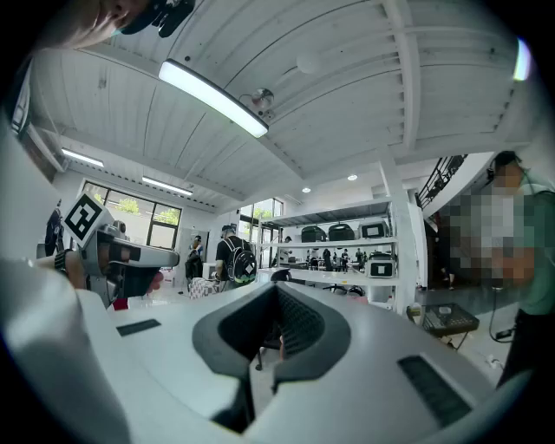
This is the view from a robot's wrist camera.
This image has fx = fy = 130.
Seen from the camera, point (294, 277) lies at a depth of 158 cm.
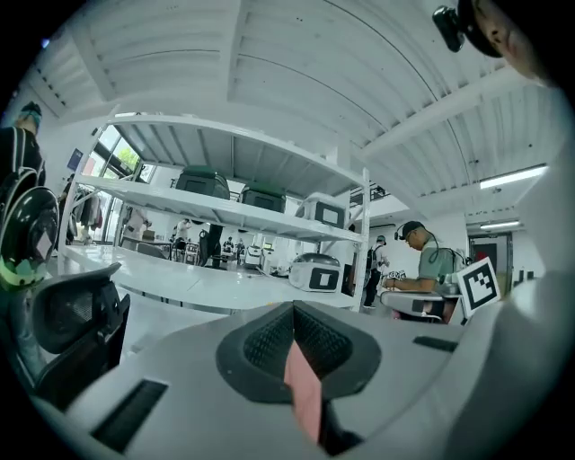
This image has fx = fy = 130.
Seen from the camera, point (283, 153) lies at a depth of 76 cm.
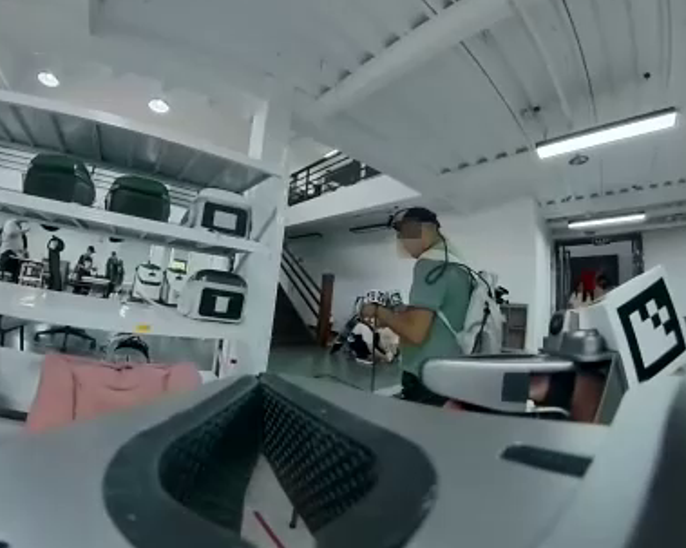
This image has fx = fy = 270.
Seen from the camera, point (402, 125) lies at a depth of 247 cm.
